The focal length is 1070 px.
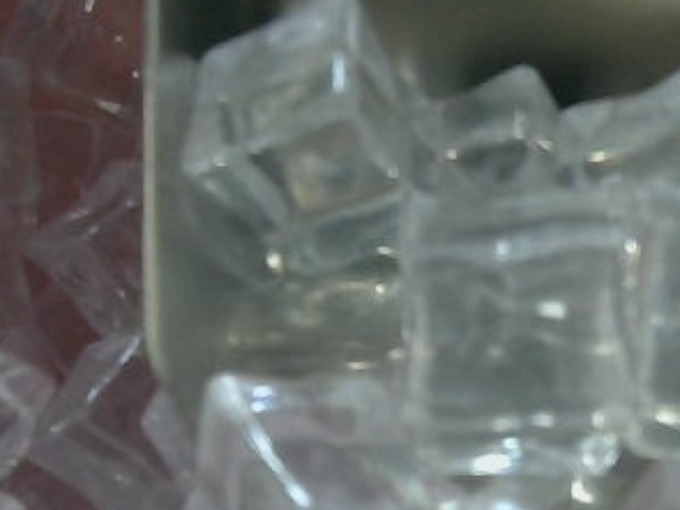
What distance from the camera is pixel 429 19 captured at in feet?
0.578

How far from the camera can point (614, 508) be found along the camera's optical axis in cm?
12.3

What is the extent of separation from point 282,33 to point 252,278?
33 millimetres

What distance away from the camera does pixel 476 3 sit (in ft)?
0.575

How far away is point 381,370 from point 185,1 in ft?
0.193

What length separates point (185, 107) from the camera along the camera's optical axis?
5.94 inches

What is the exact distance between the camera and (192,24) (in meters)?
0.158

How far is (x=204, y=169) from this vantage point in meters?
0.144

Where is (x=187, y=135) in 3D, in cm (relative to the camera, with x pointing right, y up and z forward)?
(-2.0, 1.6, 14.9)

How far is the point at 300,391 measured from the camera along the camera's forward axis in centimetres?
11.5

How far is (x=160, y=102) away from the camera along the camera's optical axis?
15.0cm

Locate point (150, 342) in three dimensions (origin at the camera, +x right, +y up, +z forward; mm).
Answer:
(-24, -11, 141)

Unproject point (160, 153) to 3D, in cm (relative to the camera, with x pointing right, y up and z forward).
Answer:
(-2.3, 1.3, 14.7)

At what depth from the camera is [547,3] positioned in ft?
0.570
